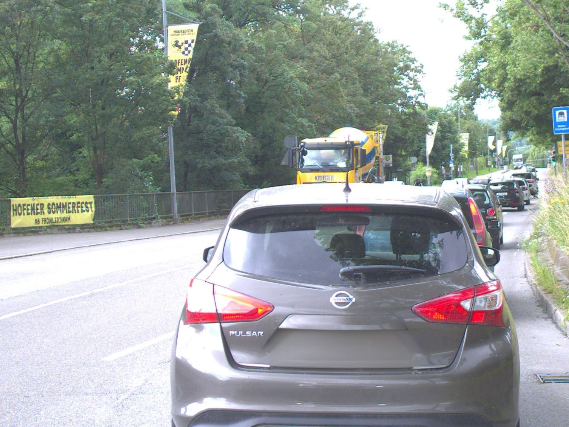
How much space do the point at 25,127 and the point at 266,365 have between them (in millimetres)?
40539

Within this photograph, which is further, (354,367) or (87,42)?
(87,42)

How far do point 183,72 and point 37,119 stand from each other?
17.8 feet

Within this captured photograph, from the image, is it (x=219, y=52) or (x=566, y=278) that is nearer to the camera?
(x=566, y=278)

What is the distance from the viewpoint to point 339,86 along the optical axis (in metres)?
71.3

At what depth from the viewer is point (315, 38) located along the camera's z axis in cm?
7082

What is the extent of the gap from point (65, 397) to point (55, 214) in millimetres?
32232

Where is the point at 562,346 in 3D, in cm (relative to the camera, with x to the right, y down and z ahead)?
(261, 124, 1209)

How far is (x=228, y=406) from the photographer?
6.02 metres

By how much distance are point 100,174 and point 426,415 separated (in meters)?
42.5

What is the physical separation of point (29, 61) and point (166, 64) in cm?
480

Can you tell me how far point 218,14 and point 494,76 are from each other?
494 inches

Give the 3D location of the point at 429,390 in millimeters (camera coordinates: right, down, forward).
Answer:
(669, 809, 5922)

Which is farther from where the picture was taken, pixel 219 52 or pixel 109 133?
pixel 219 52

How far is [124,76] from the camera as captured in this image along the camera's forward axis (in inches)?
1789

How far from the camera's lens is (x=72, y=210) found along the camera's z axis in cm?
4156

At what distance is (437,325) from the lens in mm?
6025

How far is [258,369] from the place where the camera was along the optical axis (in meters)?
6.09

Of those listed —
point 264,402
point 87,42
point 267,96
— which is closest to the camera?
point 264,402

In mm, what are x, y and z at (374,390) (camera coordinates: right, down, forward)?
(412, 807, 5918)

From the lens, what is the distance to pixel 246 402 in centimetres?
597

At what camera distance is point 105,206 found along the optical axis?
141 feet

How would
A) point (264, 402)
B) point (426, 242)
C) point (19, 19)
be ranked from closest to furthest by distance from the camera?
point (264, 402), point (426, 242), point (19, 19)
